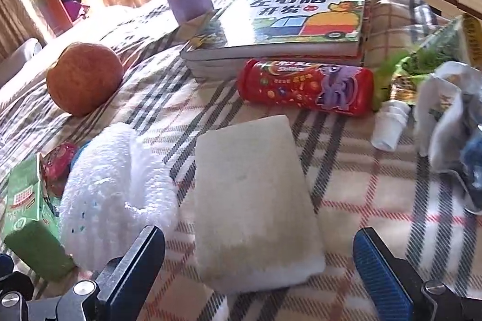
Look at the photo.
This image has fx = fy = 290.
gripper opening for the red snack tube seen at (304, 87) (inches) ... 1.2
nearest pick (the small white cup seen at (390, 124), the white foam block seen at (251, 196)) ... white foam block
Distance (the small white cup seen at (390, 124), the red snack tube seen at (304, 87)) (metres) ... 0.058
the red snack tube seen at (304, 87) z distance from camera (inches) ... 6.8
